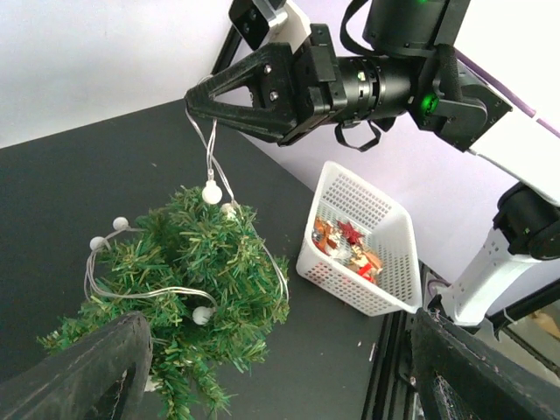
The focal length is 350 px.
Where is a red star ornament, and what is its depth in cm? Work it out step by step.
Position in the image: (351, 234)
Edges: (337, 222), (358, 241)
Span in the image = sqrt((358 - 337)^2 + (241 - 222)^2) = 28 px
True span: about 6.8 cm
Depth = focal length * true span / span in the image = 350 * 6.8 / 28 = 85.0 cm
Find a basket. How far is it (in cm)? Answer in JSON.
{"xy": [345, 199], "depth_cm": 88.5}
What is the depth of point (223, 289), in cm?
28.8
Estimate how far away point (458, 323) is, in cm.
59.0
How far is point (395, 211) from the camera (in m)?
0.879
